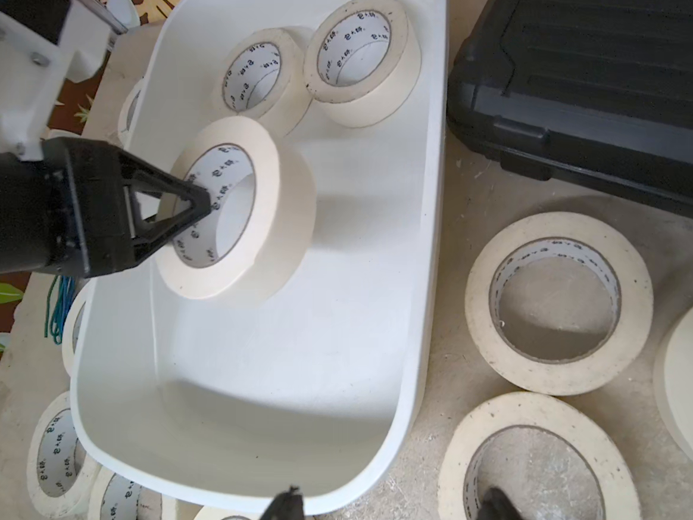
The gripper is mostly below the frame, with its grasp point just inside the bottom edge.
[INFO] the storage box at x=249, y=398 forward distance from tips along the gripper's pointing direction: 23 cm.
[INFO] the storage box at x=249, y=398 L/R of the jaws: Left.
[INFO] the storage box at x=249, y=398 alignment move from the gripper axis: Left by 13 cm, down by 17 cm.
